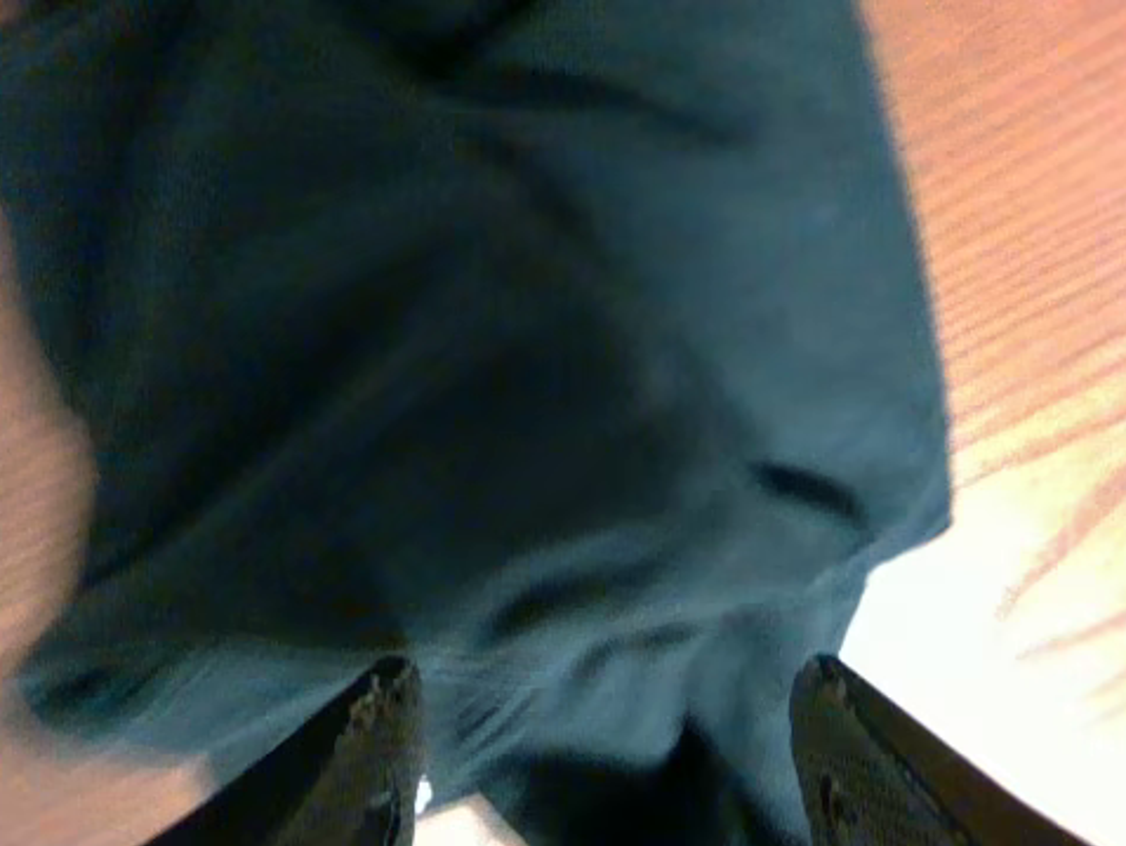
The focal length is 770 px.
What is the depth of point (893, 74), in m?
0.16
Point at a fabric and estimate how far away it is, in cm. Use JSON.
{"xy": [467, 255], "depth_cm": 15.4}
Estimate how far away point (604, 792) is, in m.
0.19
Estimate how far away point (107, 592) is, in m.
0.16
